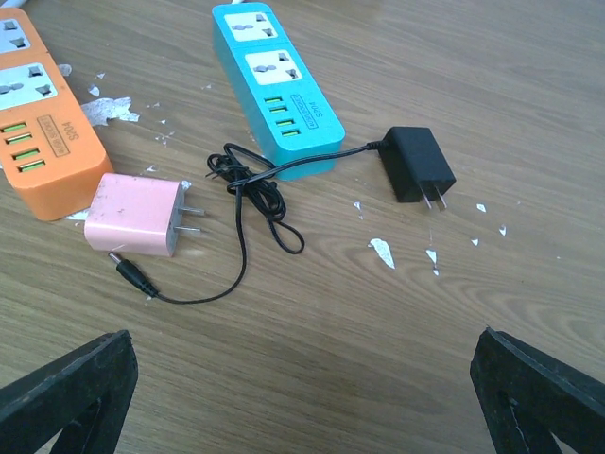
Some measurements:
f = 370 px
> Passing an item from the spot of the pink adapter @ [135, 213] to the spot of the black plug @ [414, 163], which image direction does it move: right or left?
Right.
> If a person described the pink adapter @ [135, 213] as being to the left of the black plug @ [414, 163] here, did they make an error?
No.
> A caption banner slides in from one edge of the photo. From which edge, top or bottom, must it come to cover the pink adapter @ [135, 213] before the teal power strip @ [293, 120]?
Bottom.
